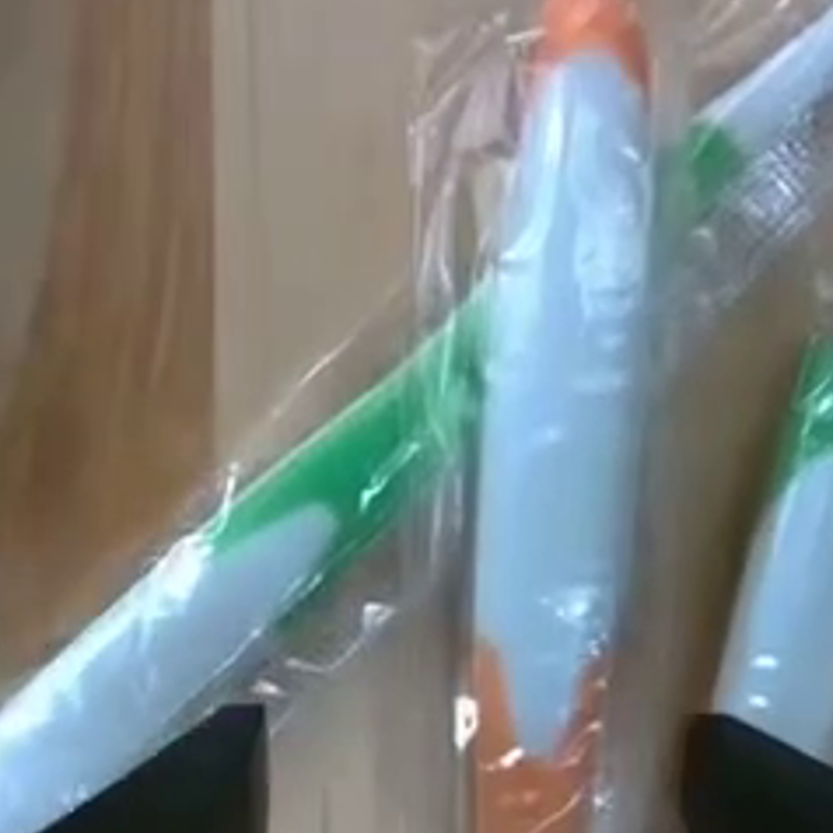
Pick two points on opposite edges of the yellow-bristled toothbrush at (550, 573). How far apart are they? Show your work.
Actual span ~ 1.4 cm
Endpoints: (474, 568), (624, 579)
Span in the image = sqrt((624 - 474)**2 + (579 - 568)**2) = 150 px
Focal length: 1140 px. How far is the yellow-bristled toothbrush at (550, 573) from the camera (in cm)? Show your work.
Distance = focal length * actual span / span in the image = 1140 * 1.4 / 150 = 10.6 cm
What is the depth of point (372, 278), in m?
0.11
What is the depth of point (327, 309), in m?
0.11
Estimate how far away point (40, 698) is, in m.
0.11
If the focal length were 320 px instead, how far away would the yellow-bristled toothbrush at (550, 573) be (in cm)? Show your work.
Distance = focal length * actual span / span in the image = 320 * 1.4 / 150 = 3.0 cm
